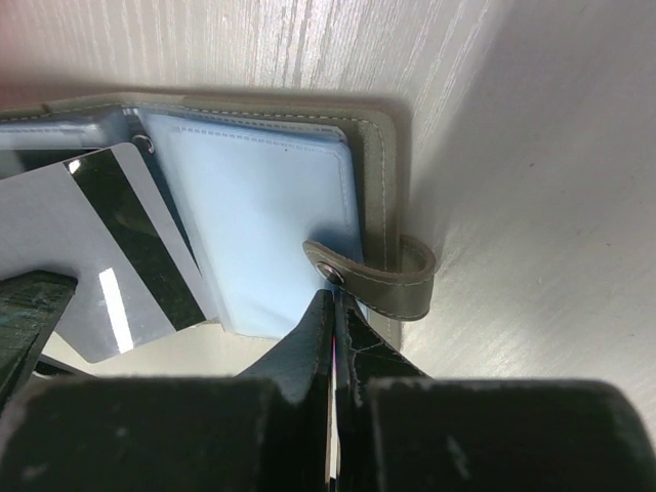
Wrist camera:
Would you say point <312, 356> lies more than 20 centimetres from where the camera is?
No
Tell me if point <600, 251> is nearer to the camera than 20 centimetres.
Yes
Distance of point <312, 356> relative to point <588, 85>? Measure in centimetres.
7.8
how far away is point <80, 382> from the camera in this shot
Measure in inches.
1.4
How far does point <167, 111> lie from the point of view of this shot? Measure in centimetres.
12.1
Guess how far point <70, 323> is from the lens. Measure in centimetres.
15.8
